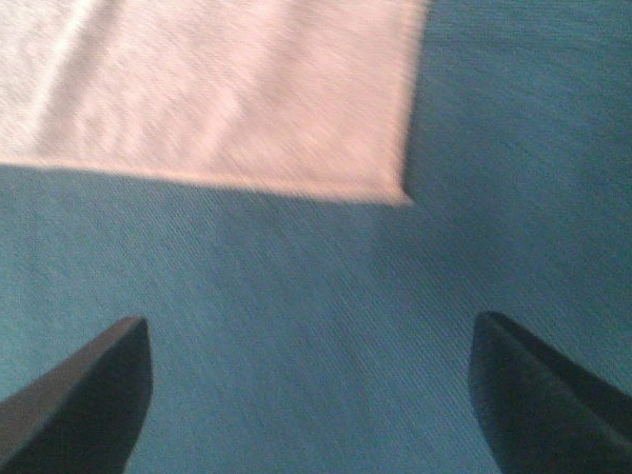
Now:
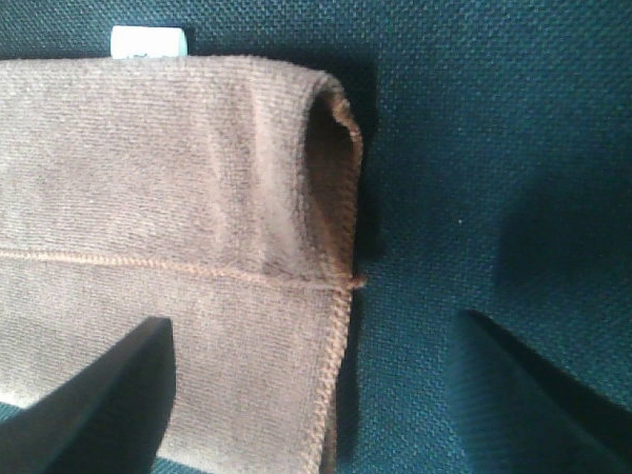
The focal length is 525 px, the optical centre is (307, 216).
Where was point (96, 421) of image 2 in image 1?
on the gripper
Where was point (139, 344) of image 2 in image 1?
on the gripper
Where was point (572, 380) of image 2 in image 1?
on the gripper
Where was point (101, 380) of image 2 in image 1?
on the gripper
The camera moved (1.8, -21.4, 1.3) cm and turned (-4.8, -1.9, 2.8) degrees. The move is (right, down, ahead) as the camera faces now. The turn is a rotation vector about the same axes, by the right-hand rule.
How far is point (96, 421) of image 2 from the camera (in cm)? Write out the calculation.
In image 1: it moves with the camera, so can't triangulate
Estimated depth ≈ 7.9 cm
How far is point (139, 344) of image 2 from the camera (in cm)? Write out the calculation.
In image 1: it moves with the camera, so can't triangulate
Estimated depth ≈ 10.0 cm
